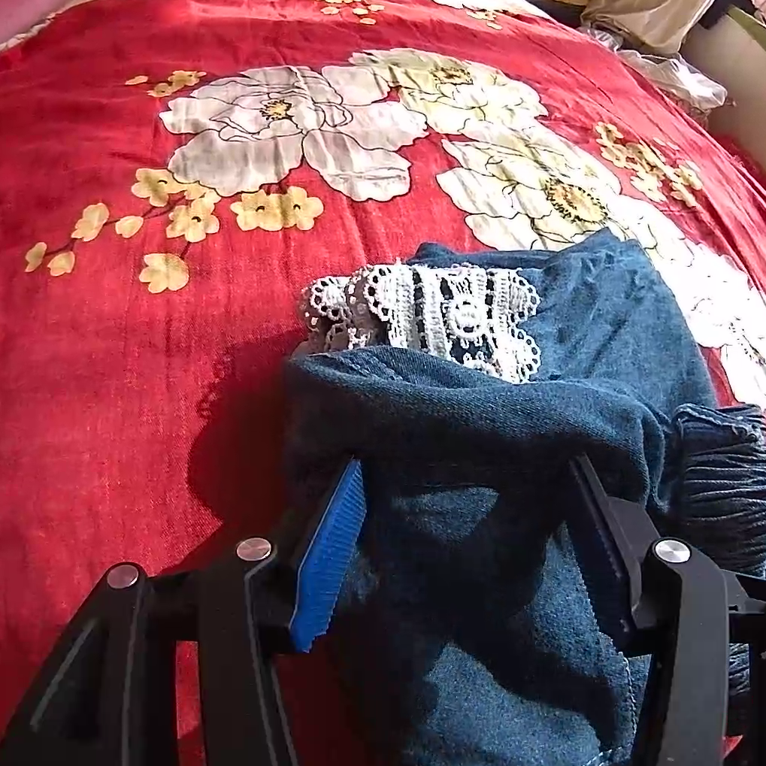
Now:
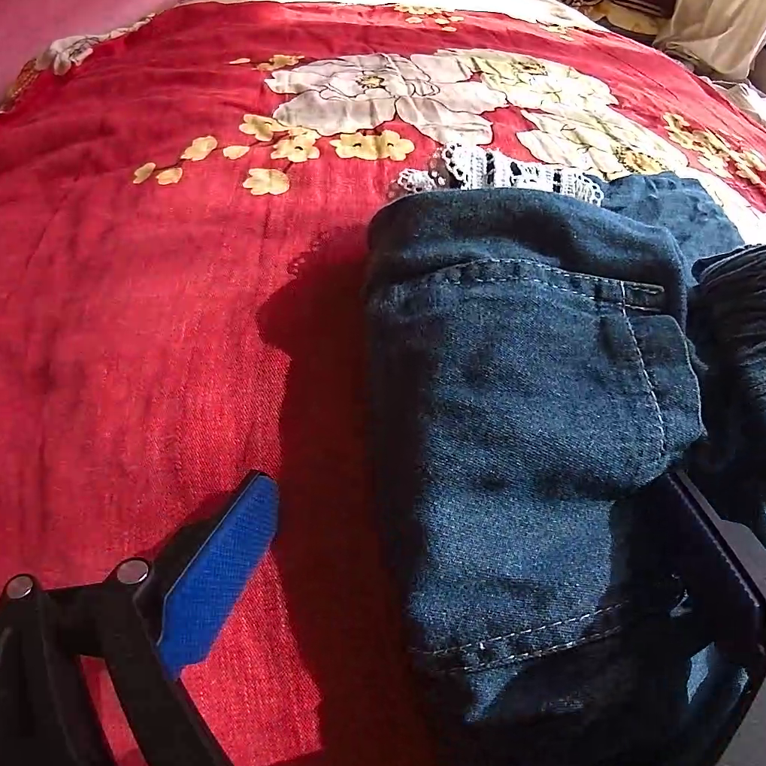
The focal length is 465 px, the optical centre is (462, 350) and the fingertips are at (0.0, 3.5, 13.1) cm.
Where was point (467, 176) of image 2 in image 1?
[394, 312]
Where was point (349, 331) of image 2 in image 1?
[273, 482]
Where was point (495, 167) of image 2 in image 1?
[424, 294]
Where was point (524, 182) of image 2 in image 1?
[457, 311]
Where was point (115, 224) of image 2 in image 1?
[12, 332]
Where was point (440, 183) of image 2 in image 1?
[360, 312]
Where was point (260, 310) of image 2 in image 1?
[178, 458]
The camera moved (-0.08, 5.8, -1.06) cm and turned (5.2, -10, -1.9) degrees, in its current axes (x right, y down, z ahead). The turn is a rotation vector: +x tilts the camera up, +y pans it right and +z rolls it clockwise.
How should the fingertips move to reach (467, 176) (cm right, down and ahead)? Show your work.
In image 1: (394, 312)
Lens distortion: small
Corrected for the turn = (394, 312) rotated by (-5.2, 10, 1.9) degrees = (476, 354)
Parallax in y = 354 − 176 = 178 px
Pixels from centre = 354 − 350 = 4 px
Depth = (focal length × move down − pixels from centre × move ahead) / parallax = (465 × 5.8 − 4 × (-1.06)) / 178 = (2697 − (-4.24)) / 178 = 2701.24 / 178 = 15.2 cm
Right of the camera ≈ 0.2 cm
Down from the camera ≈ -6.0 cm
From the fingertips = (right, down, depth) − fingertips = (0.2, -6.0, 15.2) − (0.0, 3.5, 13.1) = (0.2, -9.5, 2.1) cm
If I closed now, would that point be between the fingertips? no
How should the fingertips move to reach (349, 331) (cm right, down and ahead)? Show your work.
In image 1: (273, 482)
Lens distortion: significant, but it mostly cancels in the depth
Corrected for the turn = (273, 482) rotated by (-5.2, 10, 1.9) degrees = (353, 515)
Parallax in y = 515 − 331 = 184 px
Pixels from centre = 515 − 350 = 165 px
Depth = (focal length × move down − pixels from centre × move ahead) / parallax = (465 × 5.8 − 165 × (-1.06)) / 184 = (2697 − (-174.9)) / 184 = 2871.9 / 184 = 15.6 cm
Right of the camera = (x − centre x) × depth / focal length = (349 − 462) × 15.6 / 465 = -3.8 cm
Down from the camera = (y − centre y) × depth / focal length = (331 − 350) × 15.6 / 465 = -0.6 cm
From the fingertips = (right, down, depth) − fingertips = (-3.8, -0.6, 15.6) − (0.0, 3.5, 13.1) = (-3.8, -4.1, 2.5) cm
If I closed now, would that point be between the fingertips? no
